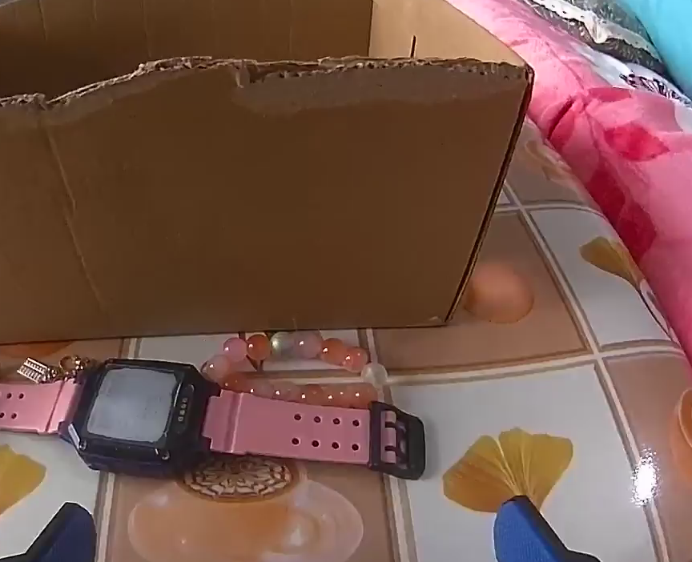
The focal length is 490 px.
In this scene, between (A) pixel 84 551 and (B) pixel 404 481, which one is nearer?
(A) pixel 84 551

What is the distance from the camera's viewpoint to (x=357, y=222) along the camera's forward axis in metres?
0.160

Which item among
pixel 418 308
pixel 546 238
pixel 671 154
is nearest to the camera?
pixel 418 308

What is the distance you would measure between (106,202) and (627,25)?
662mm

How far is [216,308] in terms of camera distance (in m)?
0.179

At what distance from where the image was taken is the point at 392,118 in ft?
0.438

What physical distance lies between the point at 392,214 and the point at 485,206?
3.2 cm

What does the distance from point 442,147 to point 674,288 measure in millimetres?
181

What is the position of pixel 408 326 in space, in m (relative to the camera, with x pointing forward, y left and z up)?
(0.201, -0.025, -0.018)

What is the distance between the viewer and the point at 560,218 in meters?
0.258

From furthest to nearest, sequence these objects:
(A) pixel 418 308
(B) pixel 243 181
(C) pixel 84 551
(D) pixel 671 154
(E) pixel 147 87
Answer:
(D) pixel 671 154 → (A) pixel 418 308 → (B) pixel 243 181 → (E) pixel 147 87 → (C) pixel 84 551

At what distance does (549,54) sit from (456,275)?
351 mm

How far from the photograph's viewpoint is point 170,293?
0.557ft

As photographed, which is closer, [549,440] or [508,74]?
[508,74]

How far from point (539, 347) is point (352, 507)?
10.5cm

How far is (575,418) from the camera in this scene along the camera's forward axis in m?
0.173

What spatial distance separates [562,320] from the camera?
207 mm

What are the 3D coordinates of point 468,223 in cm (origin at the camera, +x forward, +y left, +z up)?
(16.4, -4.2, 2.0)

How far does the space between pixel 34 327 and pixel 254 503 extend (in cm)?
11.5

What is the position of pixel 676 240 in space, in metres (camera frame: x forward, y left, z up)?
(0.245, -0.196, 0.033)

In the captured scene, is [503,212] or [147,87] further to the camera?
[503,212]

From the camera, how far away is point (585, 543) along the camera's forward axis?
0.454 feet

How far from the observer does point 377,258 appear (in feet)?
0.566
